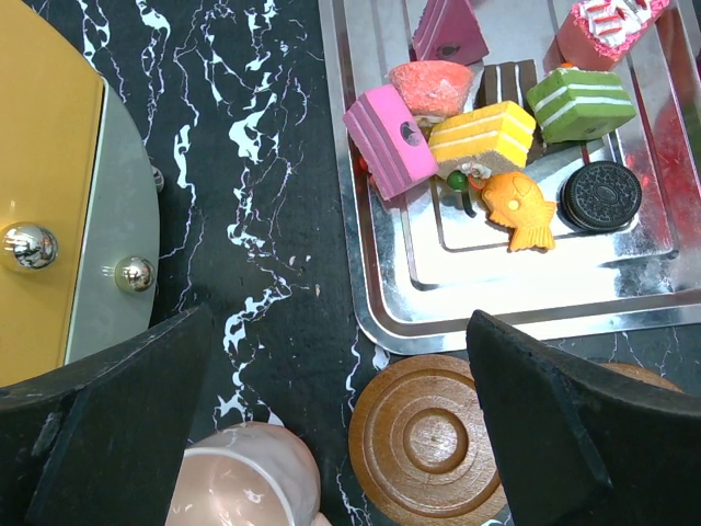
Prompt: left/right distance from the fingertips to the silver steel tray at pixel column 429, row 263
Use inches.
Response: Roughly 2.4in to the right for the silver steel tray at pixel column 429, row 263.

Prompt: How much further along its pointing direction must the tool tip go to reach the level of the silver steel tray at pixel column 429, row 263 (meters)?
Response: It's 0.112m.

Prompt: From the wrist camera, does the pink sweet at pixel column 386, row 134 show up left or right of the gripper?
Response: Right for the pink sweet at pixel column 386, row 134.

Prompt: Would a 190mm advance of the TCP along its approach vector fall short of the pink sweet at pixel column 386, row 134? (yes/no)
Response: no

